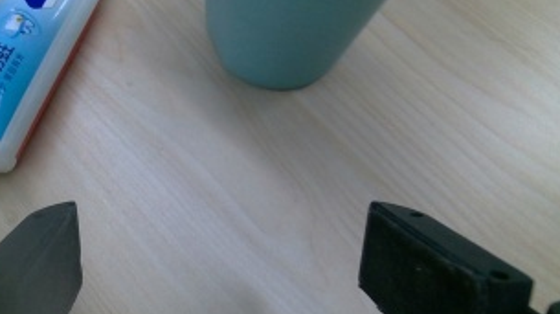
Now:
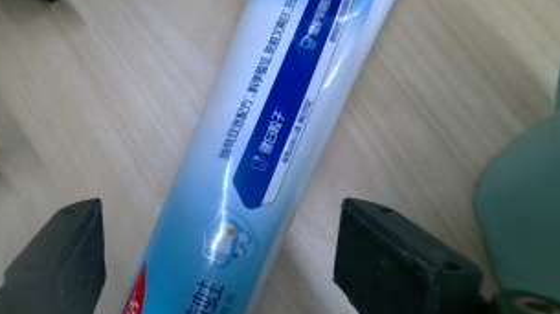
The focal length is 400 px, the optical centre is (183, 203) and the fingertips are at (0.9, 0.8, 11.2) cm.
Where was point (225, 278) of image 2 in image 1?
[15, 44]
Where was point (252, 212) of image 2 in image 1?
[36, 11]
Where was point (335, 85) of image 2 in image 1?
out of view
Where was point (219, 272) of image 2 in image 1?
[10, 40]
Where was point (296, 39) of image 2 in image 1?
out of view
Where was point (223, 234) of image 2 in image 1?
[13, 20]
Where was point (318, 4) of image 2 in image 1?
out of view
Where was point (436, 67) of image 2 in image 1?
out of view
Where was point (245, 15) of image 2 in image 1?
out of view
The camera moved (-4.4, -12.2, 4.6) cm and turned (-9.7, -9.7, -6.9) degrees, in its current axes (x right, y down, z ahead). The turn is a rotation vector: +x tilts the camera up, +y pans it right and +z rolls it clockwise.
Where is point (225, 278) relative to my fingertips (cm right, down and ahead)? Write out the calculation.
Same point in image 1: (15, 44)
Lens distortion: small
Corrected for the turn = (15, 44) rotated by (9.7, 9.7, 6.9) degrees = (104, -46)
Parallax in y = -46 - 278 = -324 px
Pixels from centre = -46 - 203 = -249 px
Depth = (focal length * move down - pixels from centre * move ahead) / parallax = (400 * (-12.2) - (-249) * 4.6) / (-324) = (-4880 - (-1145.4)) / (-324) = -3734.6 / (-324) = 11.5 cm
Right of the camera = (x - centre x) * depth / focal length = (225 - 183) * 11.5 / 400 = 1.2 cm
Down from the camera = (y - centre y) * depth / focal length = (278 - 203) * 11.5 / 400 = 2.2 cm
Offset = (right, down, depth) - fingertips = (1.2, 2.2, 11.5) - (0.9, 0.8, 11.2) = (0.3, 1.4, 0.3) cm
If I closed now, would that point be between the fingertips? maybe
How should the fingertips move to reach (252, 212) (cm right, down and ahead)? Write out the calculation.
Same point in image 1: (36, 11)
Lens distortion: small
Corrected for the turn = (36, 11) rotated by (9.7, 9.7, 6.9) degrees = (127, -83)
Parallax in y = -83 - 212 = -295 px
Pixels from centre = -83 - 203 = -286 px
Depth = (focal length * move down - pixels from centre * move ahead) / parallax = (400 * (-12.2) - (-286) * 4.6) / (-295) = (-4880 - (-1315.6)) / (-295) = -3564.4 / (-295) = 12.1 cm
Right of the camera = (x - centre x) * depth / focal length = (252 - 183) * 12.1 / 400 = 2.1 cm
Down from the camera = (y - centre y) * depth / focal length = (212 - 203) * 12.1 / 400 = 0.3 cm
Offset = (right, down, depth) - fingertips = (2.1, 0.3, 12.1) - (0.9, 0.8, 11.2) = (1.2, -0.5, 0.9) cm
If I closed now, would that point be between the fingertips? maybe
